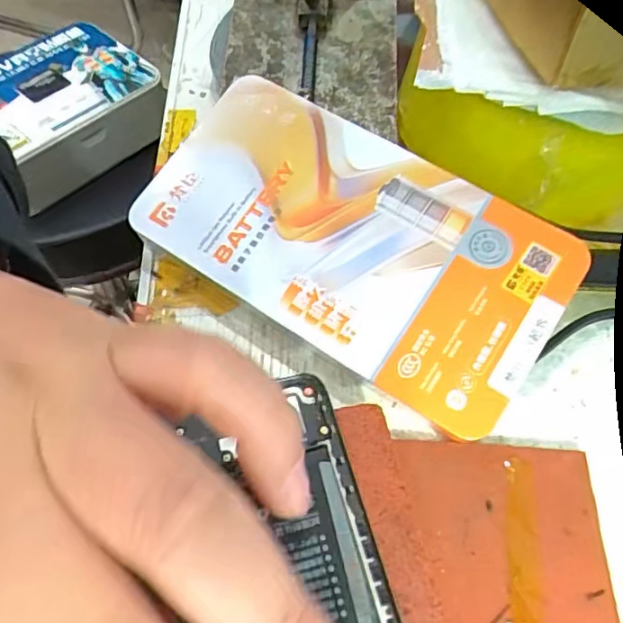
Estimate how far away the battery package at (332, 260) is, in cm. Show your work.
Edges: (156, 175), (533, 365)
Actual size ≈ 16.9 cm
Size in pixels = √((533 - 156)² + (365 - 175)²) = 422 px
Focal length ≈ 580 px
Distance from the camera = focal length × actual size / size in pixels = 580 × 16.9 / 422 = 23.2 cm
